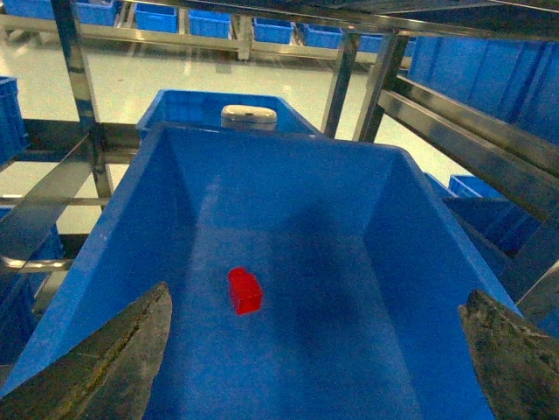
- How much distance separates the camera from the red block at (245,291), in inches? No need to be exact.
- Roughly 18 in from the viewpoint.
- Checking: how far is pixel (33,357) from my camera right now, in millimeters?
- The camera is 202 mm from pixel (33,357).
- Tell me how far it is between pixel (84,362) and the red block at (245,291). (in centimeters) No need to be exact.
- Somewhere around 38 cm.
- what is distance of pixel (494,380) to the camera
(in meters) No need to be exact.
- I'd estimate 0.09 m.
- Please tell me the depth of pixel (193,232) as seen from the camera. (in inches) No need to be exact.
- Roughly 22 in from the viewpoint.
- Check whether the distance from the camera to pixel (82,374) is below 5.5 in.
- Yes.
